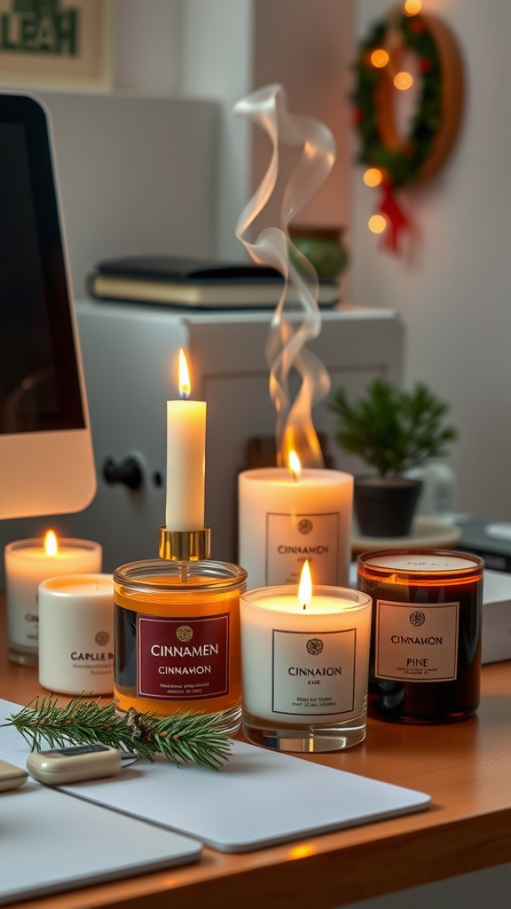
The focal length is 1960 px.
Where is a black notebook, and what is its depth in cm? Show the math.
Pixel: (194, 282)
Opposite edges: (89, 277), (338, 294)
Span in the image = sqrt((338 - 89)^2 + (294 - 277)^2) = 250 px
Physical span ≈ 19.5 cm
Depth = focal length * physical span / span in the image = 1960 * 19.5 / 250 = 152.9 cm
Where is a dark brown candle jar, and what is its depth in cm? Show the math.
Pixel: (423, 634)
Opposite edges: (421, 552), (427, 721)
Span in the image = sqrt((427 - 421)^2 + (721 - 552)^2) = 169 px
Physical span ≈ 9.5 cm
Depth = focal length * physical span / span in the image = 1960 * 9.5 / 169 = 110.2 cm
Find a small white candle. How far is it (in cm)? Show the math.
Pixel: (185, 458)
Opposite edges: (182, 351), (185, 529)
Span in the image = sqrt((185 - 182)^2 + (529 - 351)^2) = 178 px
Physical span ≈ 9.8 cm
Depth = focal length * physical span / span in the image = 1960 * 9.8 / 178 = 107.9 cm
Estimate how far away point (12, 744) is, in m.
1.054
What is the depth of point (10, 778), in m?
0.982
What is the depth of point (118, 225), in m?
1.683
